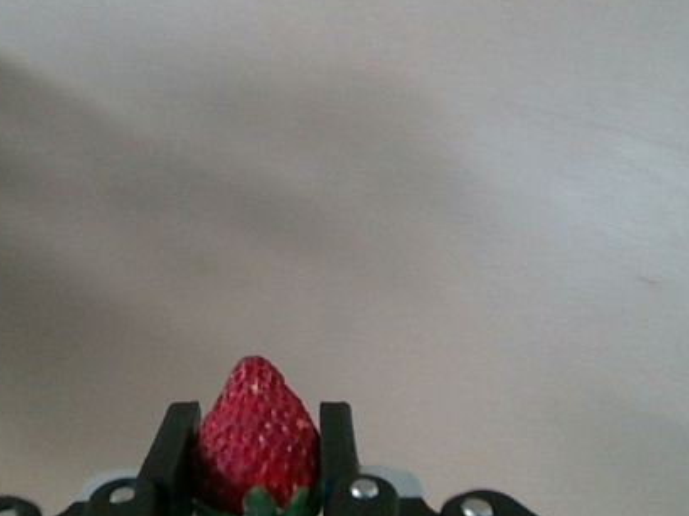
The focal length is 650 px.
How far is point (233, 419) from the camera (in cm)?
13.8
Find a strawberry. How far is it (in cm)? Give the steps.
Pixel: (258, 440)
Opposite edges: (196, 448), (319, 448)
Apparent span = 319 − 196 = 123 px
True span ≈ 2.6 cm
Distance from the camera = focal length × true span ÷ apparent span = 650 × 2.6 ÷ 123 = 13.7 cm
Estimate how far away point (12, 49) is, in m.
0.396
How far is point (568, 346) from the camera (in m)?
0.349
